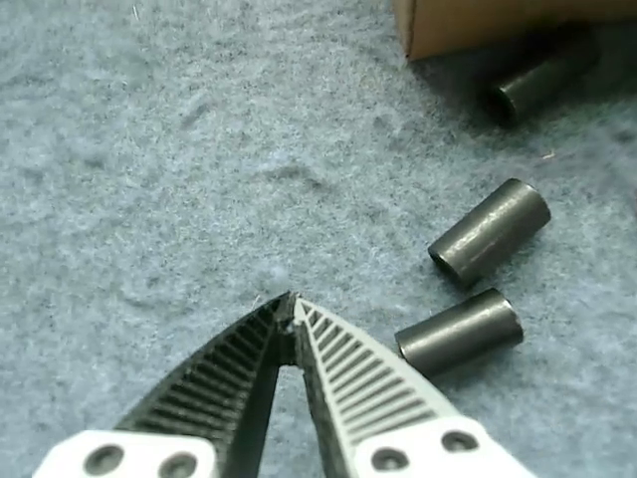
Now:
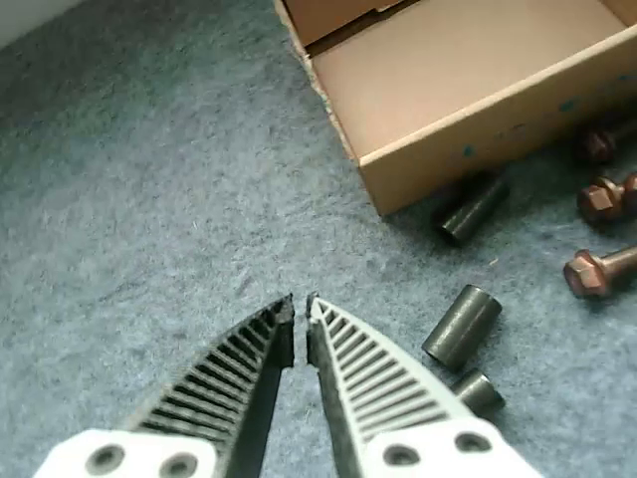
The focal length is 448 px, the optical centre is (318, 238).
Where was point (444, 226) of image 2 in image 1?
[502, 89]
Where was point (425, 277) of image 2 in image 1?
[450, 157]
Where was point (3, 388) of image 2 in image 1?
out of view
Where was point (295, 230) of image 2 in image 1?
[281, 52]
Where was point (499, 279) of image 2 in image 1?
[548, 180]
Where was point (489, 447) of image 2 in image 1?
on the gripper
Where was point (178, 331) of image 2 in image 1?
[90, 157]
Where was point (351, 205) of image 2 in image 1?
[368, 34]
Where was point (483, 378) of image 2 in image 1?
[505, 304]
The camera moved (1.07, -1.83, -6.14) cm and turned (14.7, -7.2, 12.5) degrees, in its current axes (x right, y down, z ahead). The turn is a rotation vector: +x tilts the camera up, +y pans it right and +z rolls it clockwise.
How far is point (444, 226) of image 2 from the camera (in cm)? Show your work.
Same point in image 1: (502, 89)
Lens distortion: small
With the camera's turn undone = (502, 89) rotated by (-14.7, 7.2, -12.5) degrees = (532, 162)
Shift in x = 532 - 444 = 88 px
Pixels from centre = 532 - 318 = 214 px
Depth = (focal length * move right - pixels from centre * move ahead) / shift = (448 * 1.07 - 214 * (-6.14)) / 88 = (479.36 - (-1313.96)) / 88 = 1793.32 / 88 = 20.4 cm
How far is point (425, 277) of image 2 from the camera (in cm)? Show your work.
Same point in image 1: (450, 157)
Lens distortion: small
With the camera's turn undone = (450, 157) rotated by (-14.7, 7.2, -12.5) degrees = (501, 238)
Shift in x = 501 - 425 = 76 px
Pixels from centre = 501 - 318 = 183 px
Depth = (focal length * move right - pixels from centre * move ahead) / shift = (448 * 1.07 - 183 * (-6.14)) / 76 = (479.36 - (-1123.62)) / 76 = 1602.98 / 76 = 21.1 cm
